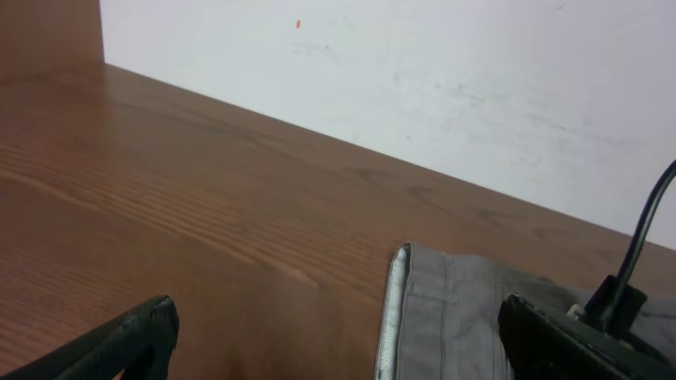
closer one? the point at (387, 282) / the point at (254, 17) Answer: The point at (387, 282).
